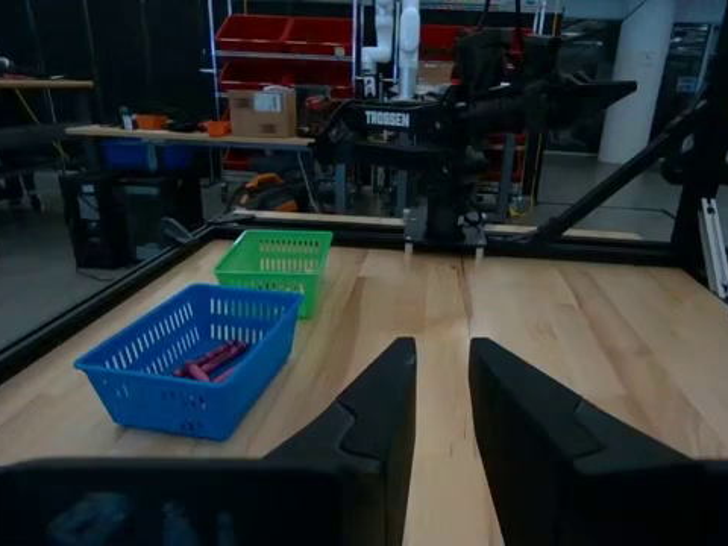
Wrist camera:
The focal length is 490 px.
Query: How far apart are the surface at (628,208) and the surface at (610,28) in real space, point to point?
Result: approximately 83.8 in
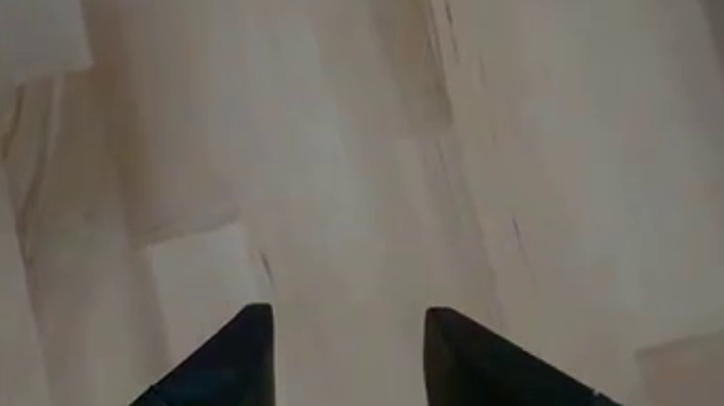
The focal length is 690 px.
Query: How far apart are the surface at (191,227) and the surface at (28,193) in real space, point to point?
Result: approximately 2.8 in
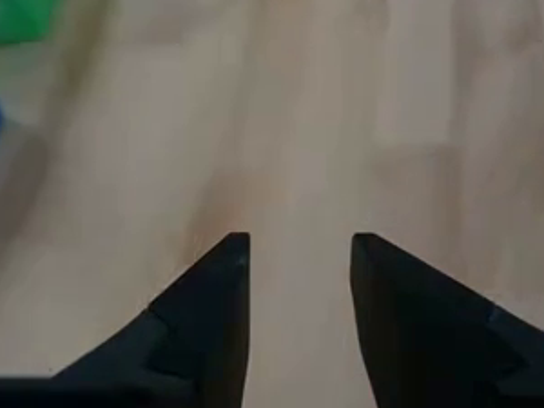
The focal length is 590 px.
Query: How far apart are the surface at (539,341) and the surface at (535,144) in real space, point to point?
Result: approximately 10.5 in
